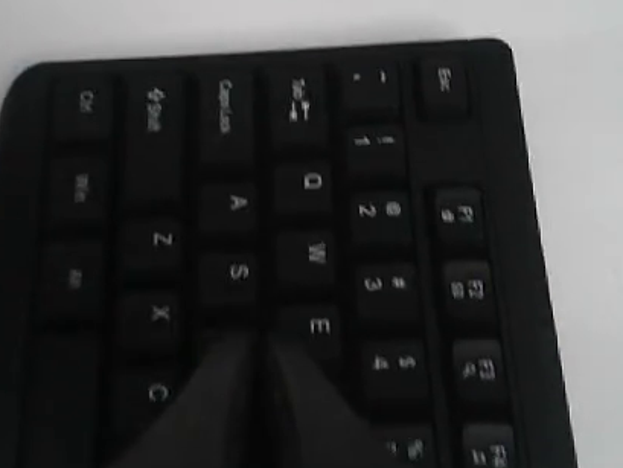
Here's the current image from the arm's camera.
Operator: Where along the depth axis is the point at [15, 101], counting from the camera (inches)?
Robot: around 7.8 inches
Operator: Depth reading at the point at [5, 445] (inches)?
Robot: around 6.7 inches
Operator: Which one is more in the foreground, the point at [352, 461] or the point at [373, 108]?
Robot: the point at [352, 461]
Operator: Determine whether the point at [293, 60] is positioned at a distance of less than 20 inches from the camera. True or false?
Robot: true
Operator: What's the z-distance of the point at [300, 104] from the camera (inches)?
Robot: around 7.7 inches
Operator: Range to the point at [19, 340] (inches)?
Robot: around 7.0 inches
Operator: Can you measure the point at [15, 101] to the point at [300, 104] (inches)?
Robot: around 3.1 inches
